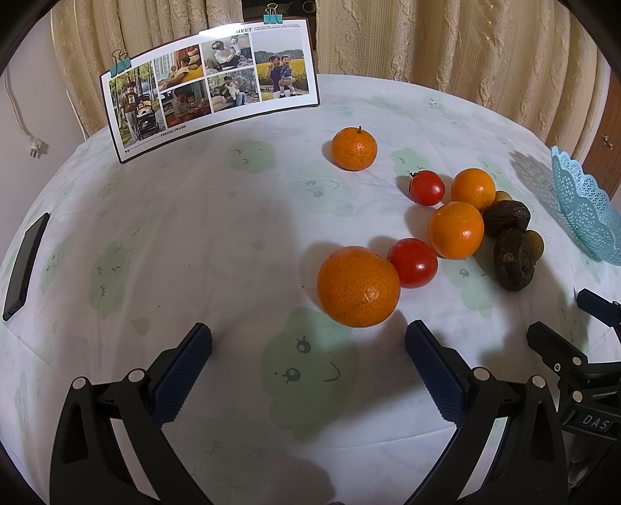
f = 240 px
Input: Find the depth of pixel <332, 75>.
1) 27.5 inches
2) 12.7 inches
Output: 2)
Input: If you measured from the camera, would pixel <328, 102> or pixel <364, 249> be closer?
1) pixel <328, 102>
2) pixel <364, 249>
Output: 2)
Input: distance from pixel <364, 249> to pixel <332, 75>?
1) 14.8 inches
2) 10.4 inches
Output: 1)
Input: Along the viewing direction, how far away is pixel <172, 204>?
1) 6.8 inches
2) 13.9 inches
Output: 1)
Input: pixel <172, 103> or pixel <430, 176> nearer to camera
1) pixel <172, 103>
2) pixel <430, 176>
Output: 2)
